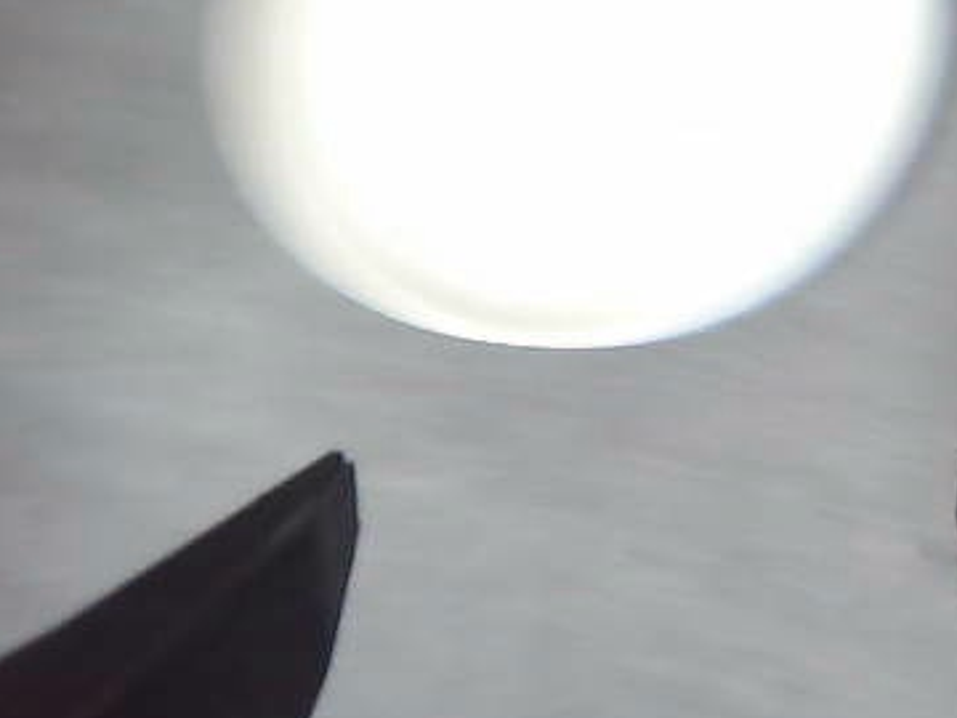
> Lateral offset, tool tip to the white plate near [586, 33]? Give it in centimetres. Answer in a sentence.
The left/right gap between the gripper fingers and the white plate near [586, 33] measures 2.3 cm left.
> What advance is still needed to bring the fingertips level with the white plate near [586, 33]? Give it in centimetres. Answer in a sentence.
For the fingertips to be even with the white plate near [586, 33], the arm must advance 27.4 cm.
